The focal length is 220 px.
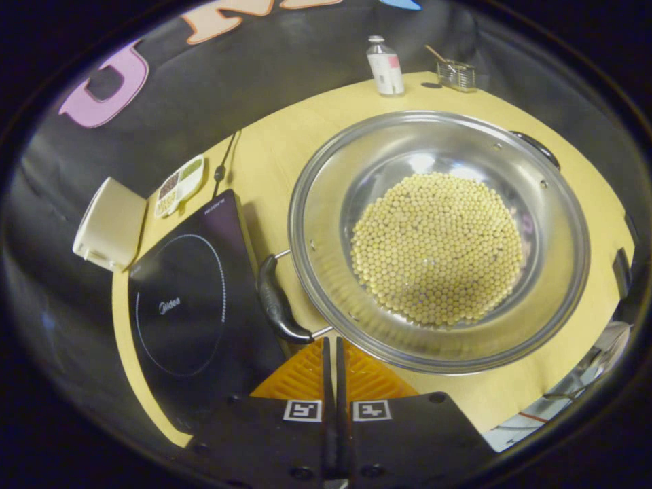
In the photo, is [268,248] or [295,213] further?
[268,248]

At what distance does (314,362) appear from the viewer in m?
0.107

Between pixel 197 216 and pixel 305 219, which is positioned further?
pixel 197 216

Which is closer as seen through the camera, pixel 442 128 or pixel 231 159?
pixel 442 128

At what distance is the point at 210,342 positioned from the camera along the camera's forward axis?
0.570ft

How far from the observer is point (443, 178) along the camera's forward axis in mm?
225

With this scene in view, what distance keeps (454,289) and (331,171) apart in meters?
0.180

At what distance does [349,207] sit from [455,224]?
0.119 meters

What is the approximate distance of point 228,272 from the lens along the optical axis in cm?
20.4

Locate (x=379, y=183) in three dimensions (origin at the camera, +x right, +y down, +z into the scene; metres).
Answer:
(0.063, -0.081, 0.242)

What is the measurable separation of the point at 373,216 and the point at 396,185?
5.5 cm

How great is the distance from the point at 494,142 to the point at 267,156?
14.61 inches

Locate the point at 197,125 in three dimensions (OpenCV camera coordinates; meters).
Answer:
(-0.328, -0.347, 0.405)

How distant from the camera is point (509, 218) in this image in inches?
7.17

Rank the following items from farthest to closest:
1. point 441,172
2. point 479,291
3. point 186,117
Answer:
1. point 186,117
2. point 441,172
3. point 479,291

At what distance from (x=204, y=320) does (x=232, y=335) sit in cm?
4.1

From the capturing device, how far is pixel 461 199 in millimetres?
212

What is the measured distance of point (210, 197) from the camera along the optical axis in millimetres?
367

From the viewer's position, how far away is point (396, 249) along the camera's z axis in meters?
0.216

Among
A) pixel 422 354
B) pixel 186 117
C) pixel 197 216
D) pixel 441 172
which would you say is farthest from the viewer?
pixel 186 117

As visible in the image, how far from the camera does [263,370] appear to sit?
15.0cm

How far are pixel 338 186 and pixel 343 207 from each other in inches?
1.03

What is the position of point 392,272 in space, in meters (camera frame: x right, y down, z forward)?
(0.066, 0.031, 0.208)
